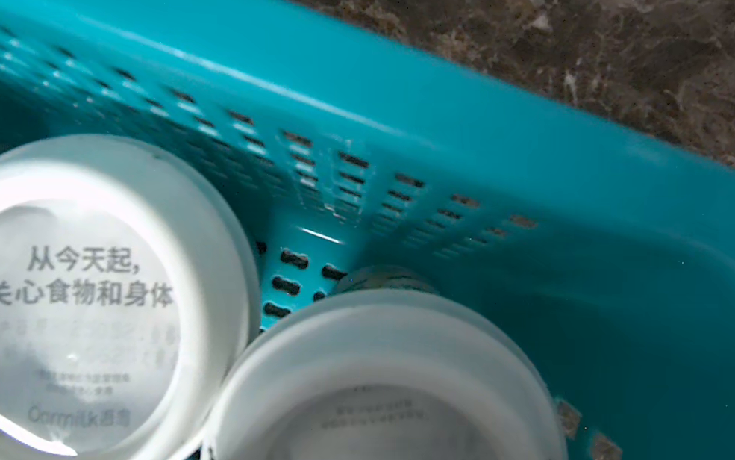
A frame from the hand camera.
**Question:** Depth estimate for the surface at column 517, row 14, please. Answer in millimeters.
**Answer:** 171mm

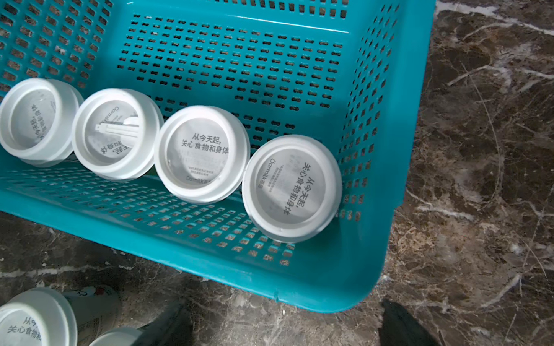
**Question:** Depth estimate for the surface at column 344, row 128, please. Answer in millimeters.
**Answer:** 242mm

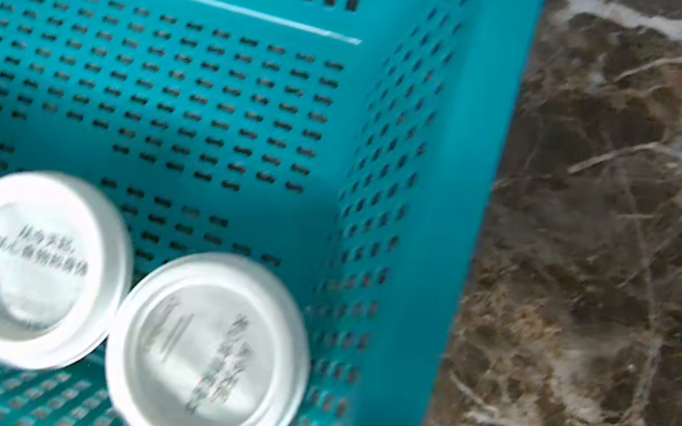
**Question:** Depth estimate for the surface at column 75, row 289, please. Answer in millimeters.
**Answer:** 187mm

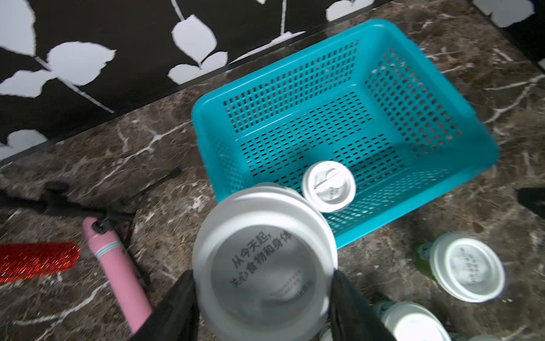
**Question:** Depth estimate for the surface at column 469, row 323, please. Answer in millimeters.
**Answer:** 301mm

